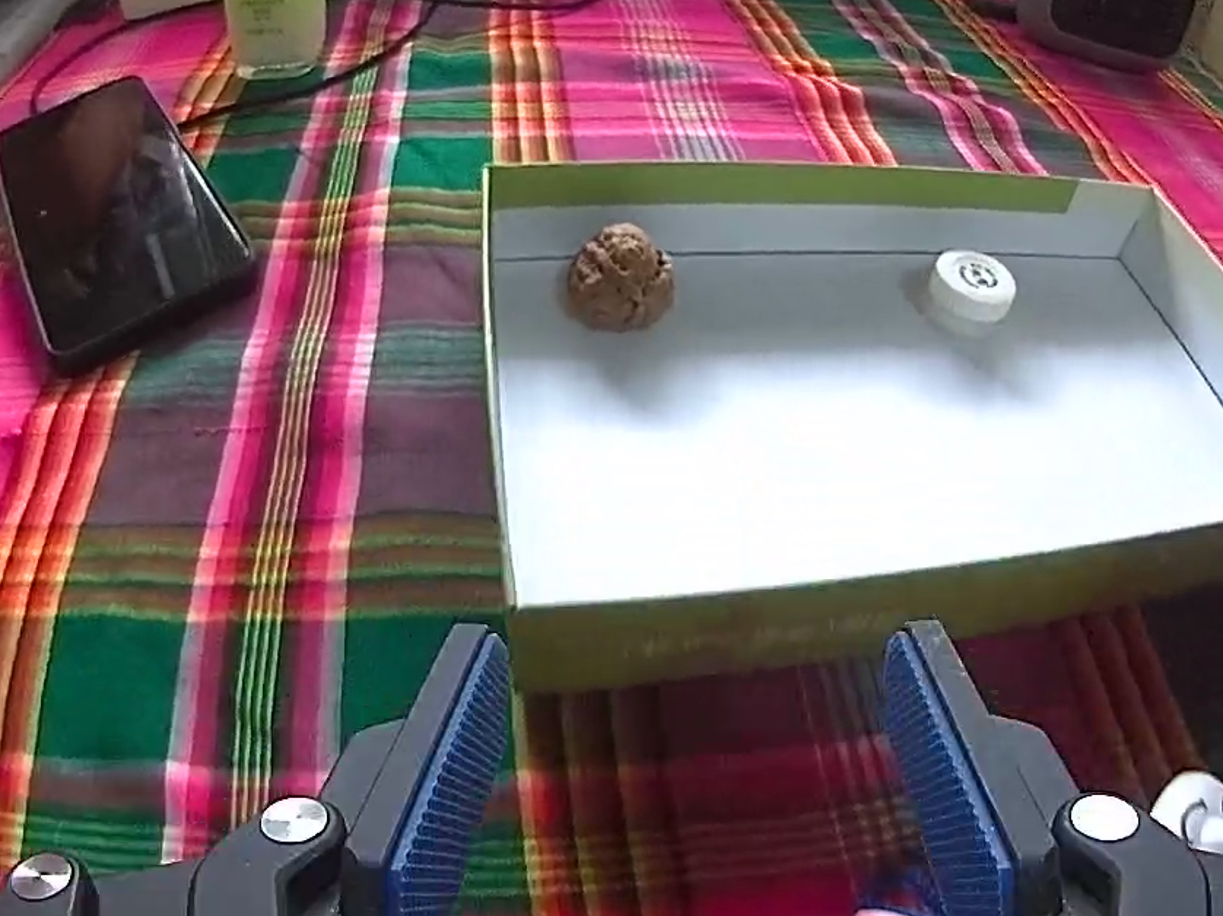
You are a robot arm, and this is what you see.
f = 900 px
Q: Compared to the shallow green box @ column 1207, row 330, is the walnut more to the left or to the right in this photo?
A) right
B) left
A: B
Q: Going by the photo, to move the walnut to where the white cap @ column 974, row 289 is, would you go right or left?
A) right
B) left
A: A
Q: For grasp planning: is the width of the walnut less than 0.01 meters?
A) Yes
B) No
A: B
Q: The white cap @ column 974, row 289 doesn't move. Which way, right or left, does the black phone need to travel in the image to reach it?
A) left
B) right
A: B
